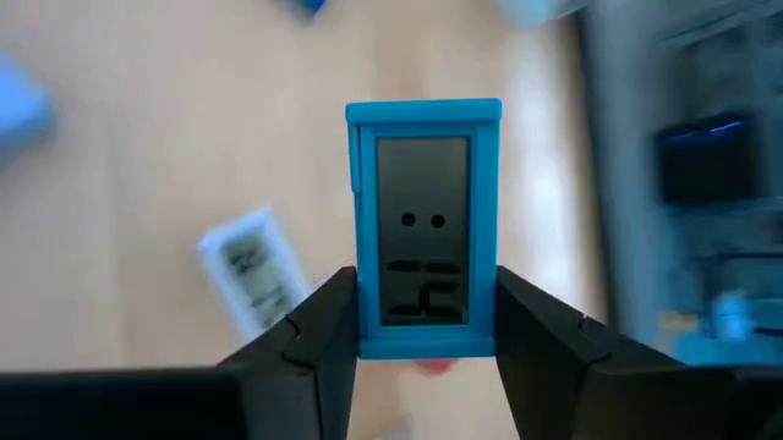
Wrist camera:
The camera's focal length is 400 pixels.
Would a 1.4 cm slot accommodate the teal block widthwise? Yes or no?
No.

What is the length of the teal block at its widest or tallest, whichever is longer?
around 5.9 cm

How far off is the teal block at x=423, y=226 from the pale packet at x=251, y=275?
approx 12.6 cm

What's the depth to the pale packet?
Roughly 19.0 cm from the viewpoint.

